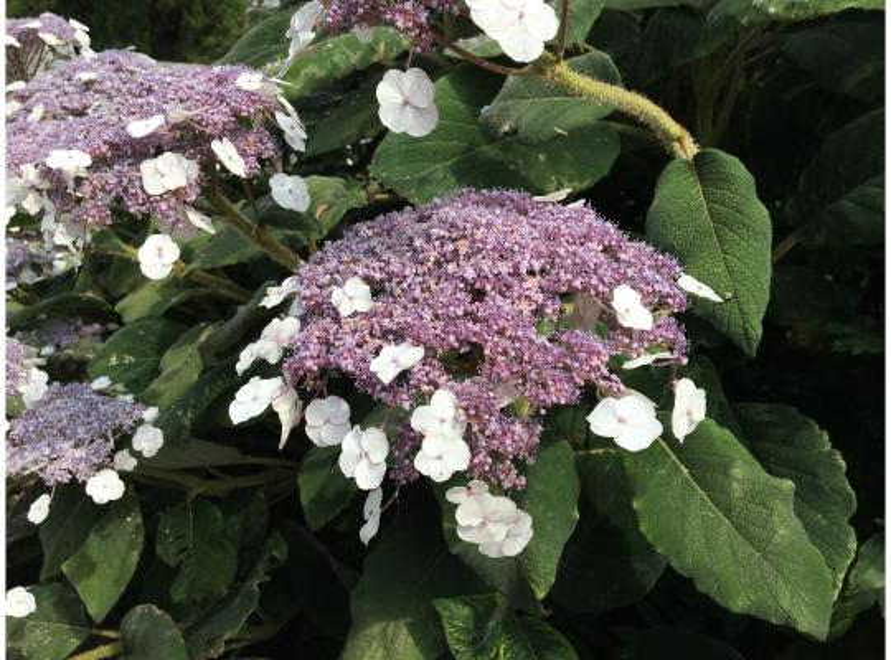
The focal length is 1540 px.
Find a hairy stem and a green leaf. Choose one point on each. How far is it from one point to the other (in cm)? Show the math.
Hairy stem: at (627, 108), depth ≈ 65.3 cm
Green leaf: at (485, 154), depth ≈ 70.9 cm
Difference in the image plane ≈ 6.0 cm
Depth difference = 70.9 - 65.3 = 5.6 cm
Total distance = sqrt(difference in the image plane^2 + depth difference^2) = sqrt(6.0^2 + 5.6^2) = 8.2 cm
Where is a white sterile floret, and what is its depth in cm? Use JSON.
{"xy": [626, 421], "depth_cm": 54.3}
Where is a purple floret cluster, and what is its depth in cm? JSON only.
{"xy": [484, 314], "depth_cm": 54.1}
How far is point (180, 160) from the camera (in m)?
0.637
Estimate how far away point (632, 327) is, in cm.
55.6
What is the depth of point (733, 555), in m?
0.575
